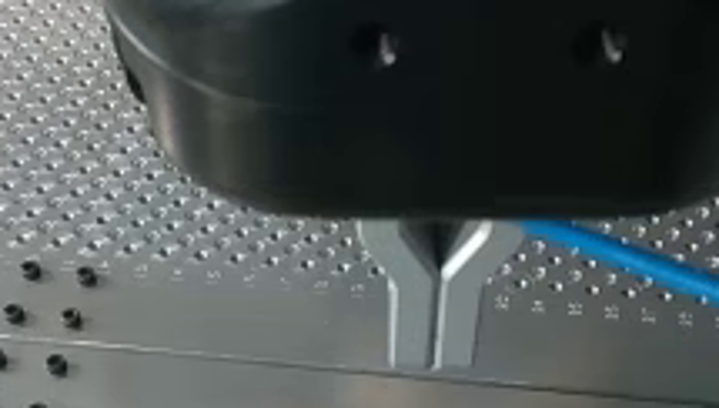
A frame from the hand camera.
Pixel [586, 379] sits 51.9 cm from the camera.
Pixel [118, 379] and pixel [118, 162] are 16.3 cm apart.
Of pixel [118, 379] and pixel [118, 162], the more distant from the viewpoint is pixel [118, 162].
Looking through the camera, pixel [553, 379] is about 51.8 cm away.
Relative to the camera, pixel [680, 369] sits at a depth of 52.7 cm.
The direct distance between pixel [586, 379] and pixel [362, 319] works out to 12.1 cm.
